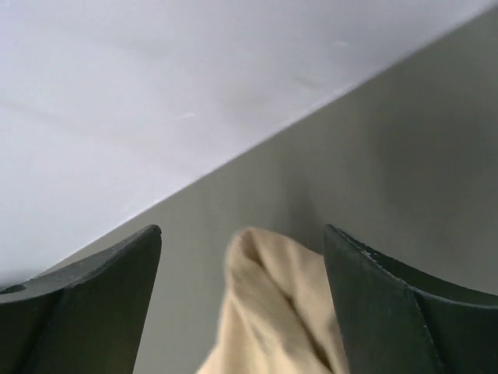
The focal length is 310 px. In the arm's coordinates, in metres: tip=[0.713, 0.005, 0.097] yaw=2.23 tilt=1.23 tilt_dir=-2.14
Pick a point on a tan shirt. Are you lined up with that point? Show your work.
Tan shirt: at (272, 312)
Where the gripper would land if lowered straight down: (305, 236)
Error right in the picture ≈ -0.005 m
Error up in the picture ≈ -0.041 m
Picture right, in the arm's axes = (cos(yaw), sin(yaw)) = (cos(2.23), sin(2.23)) = (-0.612, 0.790)
Picture up, in the arm's axes = (-sin(yaw), cos(yaw)) = (-0.790, -0.612)
Move = error right * picture right + error up * picture up = -0.005 * (-0.612, 0.790) + (-0.041) * (-0.790, -0.612) = (0.035, 0.021) m
Goal = tip + move = (0.713, 0.005) + (0.035, 0.021) = (0.748, 0.026) m
Distance to move = sqrt(0.035^2 + 0.021^2) = 0.041 m
Lined up (within 0.02 m)? 0.041 >= 0.02, so no
